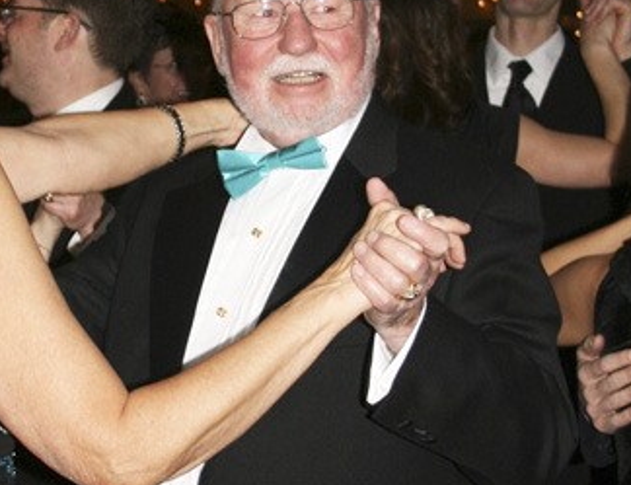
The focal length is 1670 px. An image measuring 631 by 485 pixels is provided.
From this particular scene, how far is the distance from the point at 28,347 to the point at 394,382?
1.70 ft

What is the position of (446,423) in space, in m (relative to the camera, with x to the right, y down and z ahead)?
(0.18, 0.24, 2.24)

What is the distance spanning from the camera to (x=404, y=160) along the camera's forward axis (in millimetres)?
2607

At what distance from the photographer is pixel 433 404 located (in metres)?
2.21

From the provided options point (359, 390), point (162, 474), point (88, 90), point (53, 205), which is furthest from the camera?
point (88, 90)

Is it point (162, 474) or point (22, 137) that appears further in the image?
point (22, 137)

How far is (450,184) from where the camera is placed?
253cm

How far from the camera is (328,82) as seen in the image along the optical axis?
2.69 meters

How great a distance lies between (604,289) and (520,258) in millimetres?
289

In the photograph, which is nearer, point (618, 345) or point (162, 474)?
point (162, 474)

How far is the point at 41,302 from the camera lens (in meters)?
1.94

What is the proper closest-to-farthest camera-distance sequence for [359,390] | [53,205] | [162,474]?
[162,474] → [359,390] → [53,205]

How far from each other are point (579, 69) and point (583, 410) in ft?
6.73

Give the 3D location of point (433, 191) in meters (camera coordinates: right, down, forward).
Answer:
(0.18, -0.08, 2.53)

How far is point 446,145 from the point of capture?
262cm

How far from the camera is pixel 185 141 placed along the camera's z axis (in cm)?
286

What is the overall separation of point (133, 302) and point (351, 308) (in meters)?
0.72

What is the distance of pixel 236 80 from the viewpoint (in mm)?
2810

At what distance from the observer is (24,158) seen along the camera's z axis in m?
2.62

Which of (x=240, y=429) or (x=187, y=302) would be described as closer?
(x=240, y=429)

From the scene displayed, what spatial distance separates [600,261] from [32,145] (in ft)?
3.19

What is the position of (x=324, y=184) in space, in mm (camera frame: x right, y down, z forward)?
(14, -92, 2618)

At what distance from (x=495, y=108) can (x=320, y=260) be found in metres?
1.52
